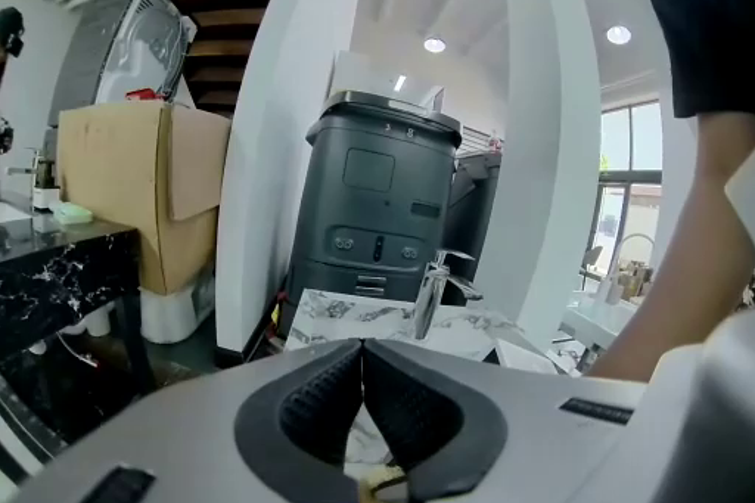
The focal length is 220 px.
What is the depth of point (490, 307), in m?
0.608
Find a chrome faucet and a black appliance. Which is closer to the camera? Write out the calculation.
Chrome faucet: pixel (429, 292), depth ≈ 37.0 cm
Black appliance: pixel (375, 202), depth ≈ 71.6 cm
Comparison: 37.0 < 71.6
Closer to the camera: chrome faucet
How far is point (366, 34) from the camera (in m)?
3.907
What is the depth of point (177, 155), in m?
0.385
